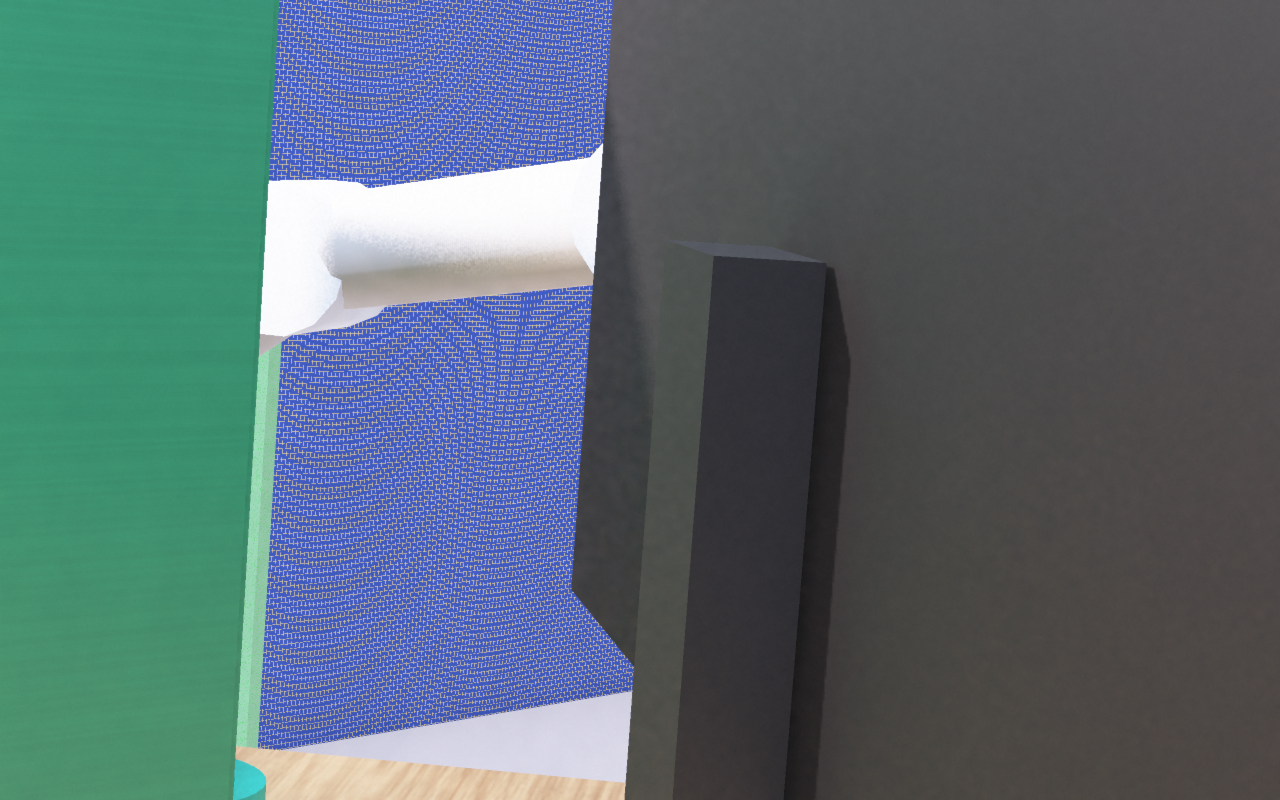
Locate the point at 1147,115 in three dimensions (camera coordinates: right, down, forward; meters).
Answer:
(0.076, -0.043, 0.409)

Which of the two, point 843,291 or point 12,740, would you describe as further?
point 12,740

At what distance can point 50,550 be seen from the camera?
903 mm

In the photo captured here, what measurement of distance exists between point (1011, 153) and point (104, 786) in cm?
54.9

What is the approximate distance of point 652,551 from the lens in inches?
24.92

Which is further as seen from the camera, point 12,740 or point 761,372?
point 12,740

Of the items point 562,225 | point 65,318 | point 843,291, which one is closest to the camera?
point 843,291

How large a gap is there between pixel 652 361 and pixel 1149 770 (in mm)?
403

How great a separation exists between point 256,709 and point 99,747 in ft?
8.422

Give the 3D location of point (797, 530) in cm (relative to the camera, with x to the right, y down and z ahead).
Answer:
(3.4, 2.8, 59.4)

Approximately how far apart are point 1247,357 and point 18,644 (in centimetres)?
61.1

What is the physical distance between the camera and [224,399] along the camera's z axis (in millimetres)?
943

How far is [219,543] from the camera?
37.37 inches

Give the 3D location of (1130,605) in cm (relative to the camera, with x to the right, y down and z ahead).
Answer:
(7.3, 3.1, 40.5)

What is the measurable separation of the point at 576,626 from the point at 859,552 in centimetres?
461.8

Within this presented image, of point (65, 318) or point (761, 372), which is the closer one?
point (761, 372)

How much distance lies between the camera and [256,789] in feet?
3.619

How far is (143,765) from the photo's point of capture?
940 millimetres

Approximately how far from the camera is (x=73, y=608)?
0.912m

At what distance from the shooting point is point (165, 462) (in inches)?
36.60

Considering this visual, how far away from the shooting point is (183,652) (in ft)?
3.100

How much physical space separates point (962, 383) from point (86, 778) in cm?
51.4

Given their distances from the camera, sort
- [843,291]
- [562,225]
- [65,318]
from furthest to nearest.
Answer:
[562,225] → [65,318] → [843,291]
